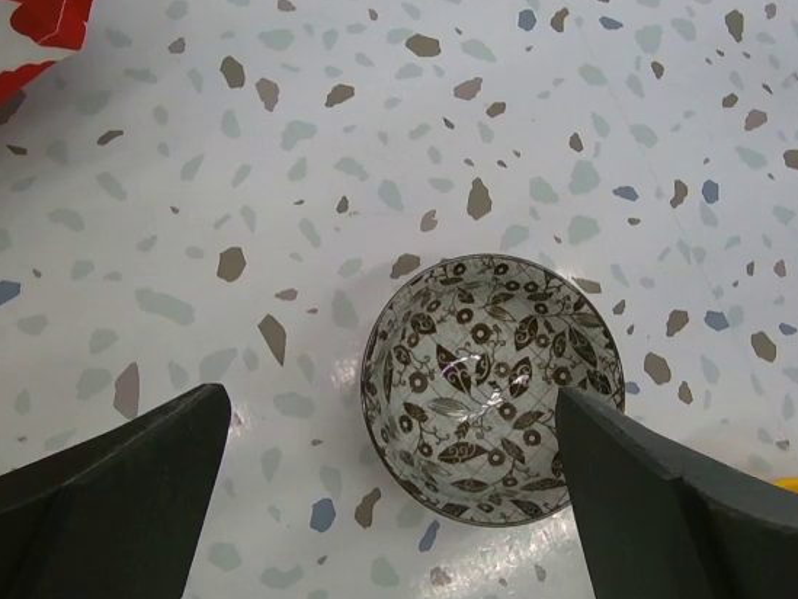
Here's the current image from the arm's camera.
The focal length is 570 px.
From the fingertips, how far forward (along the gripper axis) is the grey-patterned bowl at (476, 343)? 10.0 cm.
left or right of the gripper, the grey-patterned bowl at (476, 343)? Right.
